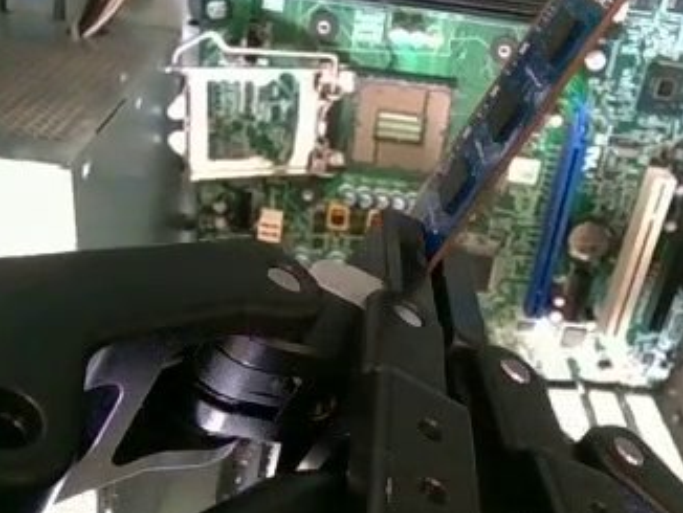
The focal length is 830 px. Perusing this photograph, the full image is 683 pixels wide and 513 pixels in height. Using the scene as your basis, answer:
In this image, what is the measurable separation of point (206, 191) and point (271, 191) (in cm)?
2.9

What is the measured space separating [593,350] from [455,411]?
33.7 centimetres

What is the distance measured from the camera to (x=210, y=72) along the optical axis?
327 mm

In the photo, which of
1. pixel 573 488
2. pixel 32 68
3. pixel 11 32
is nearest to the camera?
pixel 573 488

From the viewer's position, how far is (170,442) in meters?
0.103

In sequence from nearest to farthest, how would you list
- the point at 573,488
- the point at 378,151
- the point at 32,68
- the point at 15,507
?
the point at 15,507 < the point at 573,488 < the point at 32,68 < the point at 378,151

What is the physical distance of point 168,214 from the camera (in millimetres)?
364

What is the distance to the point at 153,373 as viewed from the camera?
100mm

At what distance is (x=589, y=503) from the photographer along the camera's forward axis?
0.088 m

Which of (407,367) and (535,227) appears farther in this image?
(535,227)

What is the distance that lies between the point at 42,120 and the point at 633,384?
0.315 m

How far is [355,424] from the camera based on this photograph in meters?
0.093

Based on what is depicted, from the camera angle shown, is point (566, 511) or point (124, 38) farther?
point (124, 38)

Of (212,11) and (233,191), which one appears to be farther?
(233,191)

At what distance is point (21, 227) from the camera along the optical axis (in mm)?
230

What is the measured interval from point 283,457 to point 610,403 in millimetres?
345

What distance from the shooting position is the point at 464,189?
148mm

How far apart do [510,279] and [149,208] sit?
0.568 ft

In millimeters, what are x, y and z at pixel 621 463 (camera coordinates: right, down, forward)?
(37, 28, 108)

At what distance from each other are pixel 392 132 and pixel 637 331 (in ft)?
0.531

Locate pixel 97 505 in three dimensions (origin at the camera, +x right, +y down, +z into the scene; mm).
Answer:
(-81, 84, 278)

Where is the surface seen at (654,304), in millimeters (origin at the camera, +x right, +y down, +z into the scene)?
(153, 24, 397)

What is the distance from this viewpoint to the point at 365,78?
347 millimetres
